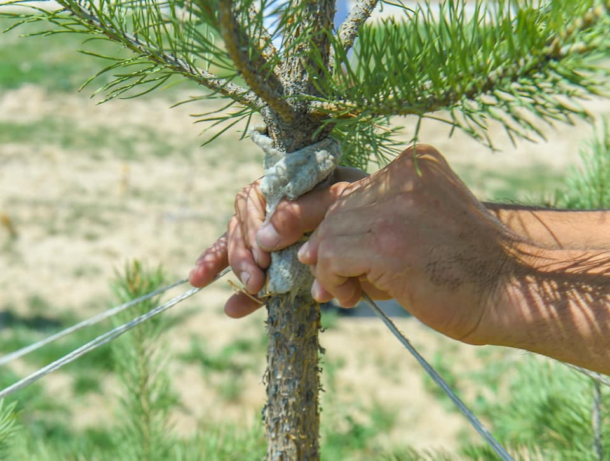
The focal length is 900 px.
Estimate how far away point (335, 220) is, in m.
0.512
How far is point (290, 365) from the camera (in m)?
0.551
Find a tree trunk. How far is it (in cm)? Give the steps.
Position in the image: (293, 378)
Endpoints: (290, 297), (291, 458)
Span in pixels = √((291 − 290)² + (458 − 297)²) = 161 px
Actual span ≈ 10.0 cm
Depth = focal length × actual span ÷ span in pixels = 900 × 10.0 ÷ 161 = 55.9 cm
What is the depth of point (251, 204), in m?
0.578
